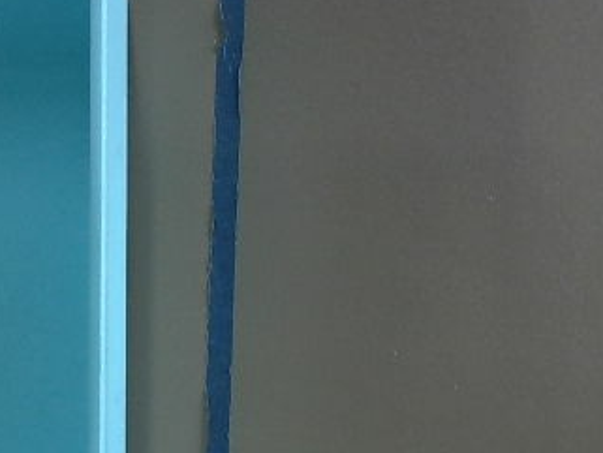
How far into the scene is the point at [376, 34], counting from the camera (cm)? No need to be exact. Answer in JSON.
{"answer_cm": 35}
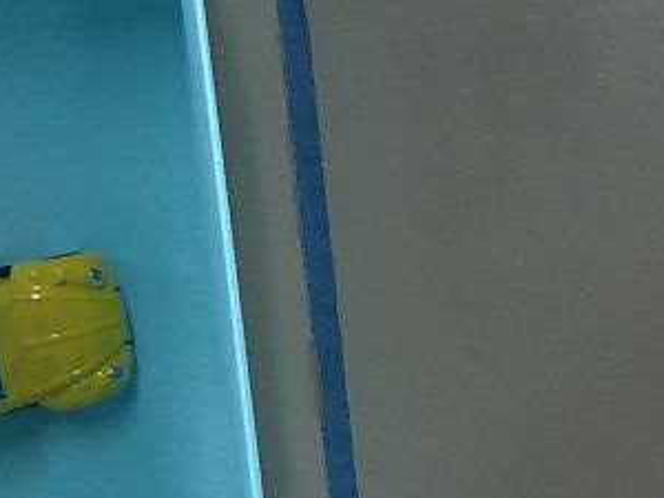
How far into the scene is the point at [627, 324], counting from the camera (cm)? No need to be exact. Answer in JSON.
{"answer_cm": 36}
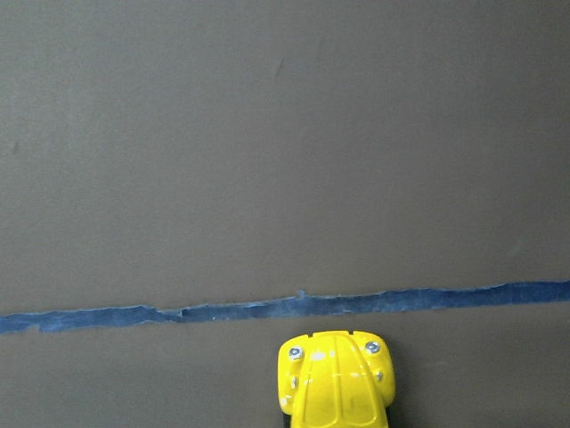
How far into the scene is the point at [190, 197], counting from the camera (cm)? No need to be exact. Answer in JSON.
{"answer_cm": 19}
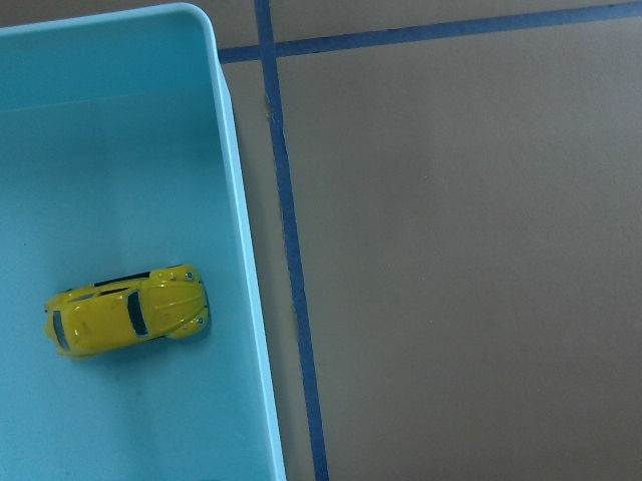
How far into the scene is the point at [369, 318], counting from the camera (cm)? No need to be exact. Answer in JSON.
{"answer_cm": 34}
